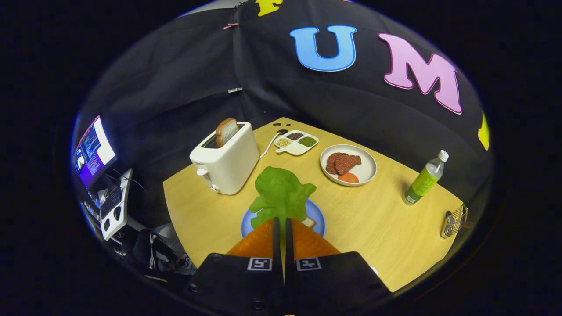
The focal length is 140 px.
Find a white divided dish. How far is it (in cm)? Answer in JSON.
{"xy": [296, 143], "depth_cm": 57.6}
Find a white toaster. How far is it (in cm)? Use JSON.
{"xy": [226, 164], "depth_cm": 34.4}
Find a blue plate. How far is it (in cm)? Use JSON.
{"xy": [314, 215], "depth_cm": 32.8}
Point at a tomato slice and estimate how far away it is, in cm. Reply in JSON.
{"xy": [348, 177], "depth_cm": 41.8}
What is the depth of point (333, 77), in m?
0.489
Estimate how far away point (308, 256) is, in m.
0.076
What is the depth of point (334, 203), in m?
0.367
